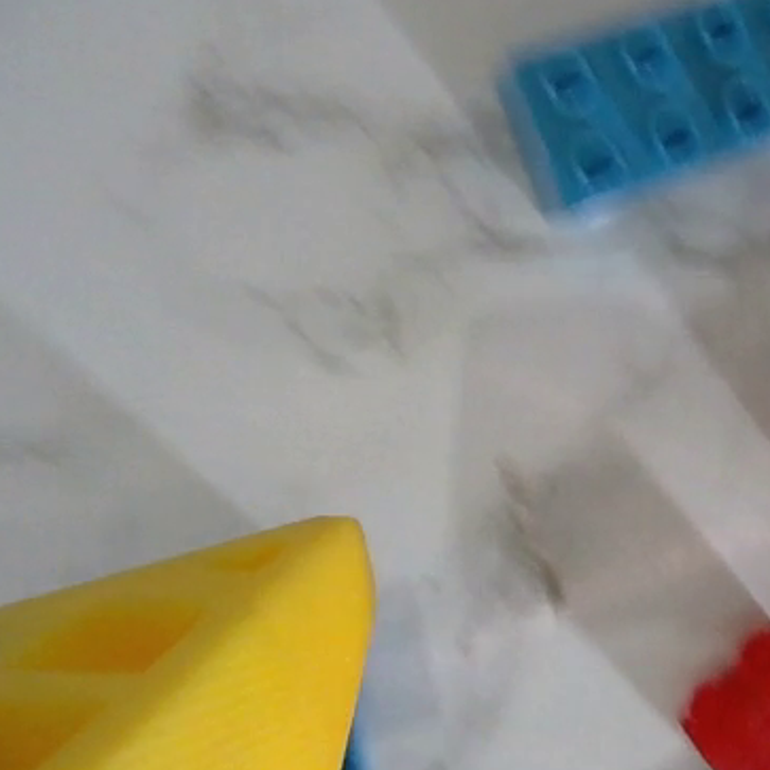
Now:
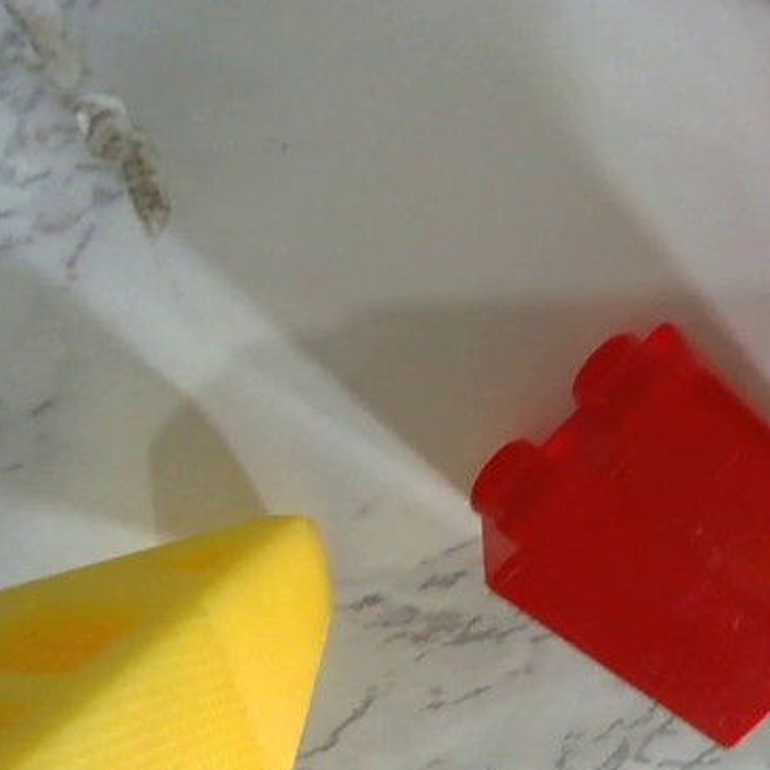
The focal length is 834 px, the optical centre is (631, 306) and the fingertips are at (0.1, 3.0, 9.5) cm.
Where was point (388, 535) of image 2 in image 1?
[635, 749]
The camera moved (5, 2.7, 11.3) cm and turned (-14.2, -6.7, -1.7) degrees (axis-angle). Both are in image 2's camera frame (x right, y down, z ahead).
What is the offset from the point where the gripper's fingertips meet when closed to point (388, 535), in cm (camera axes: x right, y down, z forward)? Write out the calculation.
Match in image 1: (635, 749)
Lens distortion: small
With the camera's turn undone = (635, 749) rotated by (14.2, 6.7, 1.7) degrees = (719, 514)
Parallax in x = 719 − 388 = 331 px
Pixels from centre = 719 − 631 = 88 px
Depth = (focal length × move right − pixels from centre × move ahead) ÷ parallax = (834 × 5 − 88 × 11.3) ÷ 331 = (4170 − 994.4) ÷ 331 = 3175.6 ÷ 331 = 9.6 cm
Right of the camera = (x − centre x) × depth ÷ focal length = (388 − 631) × 9.6 ÷ 834 = -2.8 cm
Down from the camera = (y − centre y) × depth ÷ focal length = (535 − 306) × 9.6 ÷ 834 = 2.6 cm
Offset = (right, down, depth) − fingertips = (-2.8, 2.6, 9.6) − (0.1, 3.0, 9.5) = (-2.9, -0.4, 0.1) cm
Is that point where the fingertips would close? maybe
